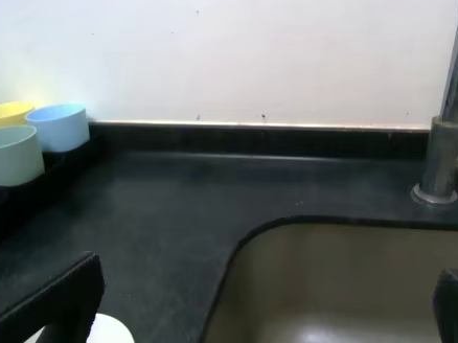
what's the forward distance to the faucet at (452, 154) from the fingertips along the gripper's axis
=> 10.0 inches
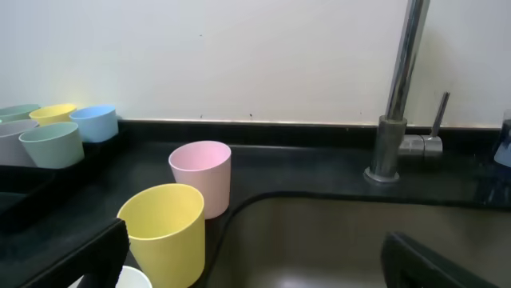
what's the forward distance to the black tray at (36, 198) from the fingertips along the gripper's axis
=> 7.4 inches
